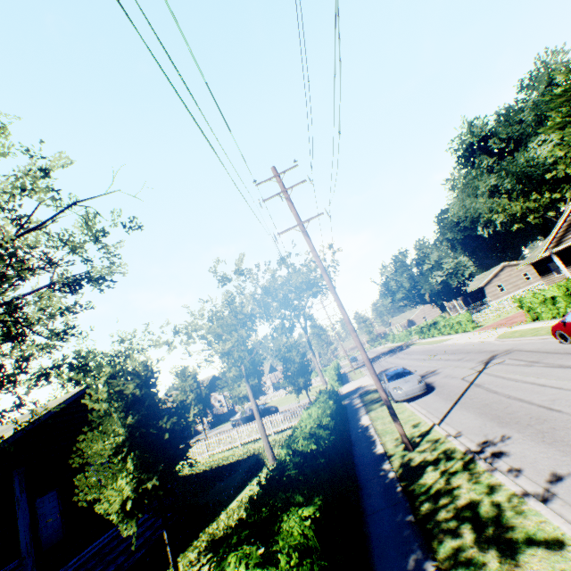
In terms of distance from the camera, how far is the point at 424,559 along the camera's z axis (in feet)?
16.2

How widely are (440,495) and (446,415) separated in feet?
18.6

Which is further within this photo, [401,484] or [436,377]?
[436,377]

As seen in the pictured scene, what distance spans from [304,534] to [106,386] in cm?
772

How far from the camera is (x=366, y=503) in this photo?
7383 millimetres

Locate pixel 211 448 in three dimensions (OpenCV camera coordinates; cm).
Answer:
(-566, 1253, 2197)

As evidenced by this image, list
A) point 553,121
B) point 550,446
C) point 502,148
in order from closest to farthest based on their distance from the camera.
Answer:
1. point 550,446
2. point 553,121
3. point 502,148

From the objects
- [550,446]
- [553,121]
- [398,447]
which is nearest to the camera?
[550,446]

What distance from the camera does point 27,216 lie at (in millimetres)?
4012

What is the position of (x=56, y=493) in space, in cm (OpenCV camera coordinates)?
(-1169, 1064, 1459)

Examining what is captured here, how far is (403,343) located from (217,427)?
4499 centimetres

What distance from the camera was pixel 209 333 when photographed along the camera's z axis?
59.4 ft

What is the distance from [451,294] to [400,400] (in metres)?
29.7

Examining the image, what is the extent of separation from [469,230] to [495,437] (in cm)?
7003

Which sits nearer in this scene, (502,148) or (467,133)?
(502,148)

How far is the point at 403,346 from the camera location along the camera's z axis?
53.7 m

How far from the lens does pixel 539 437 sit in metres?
7.16

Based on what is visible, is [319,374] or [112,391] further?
[319,374]

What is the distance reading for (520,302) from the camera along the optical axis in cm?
2259

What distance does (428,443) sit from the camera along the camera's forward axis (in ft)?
30.2

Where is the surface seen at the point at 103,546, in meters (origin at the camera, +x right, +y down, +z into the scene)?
(-6.81, 9.74, 10.66)

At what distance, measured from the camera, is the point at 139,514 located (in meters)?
7.38

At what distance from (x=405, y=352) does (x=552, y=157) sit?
4229 cm
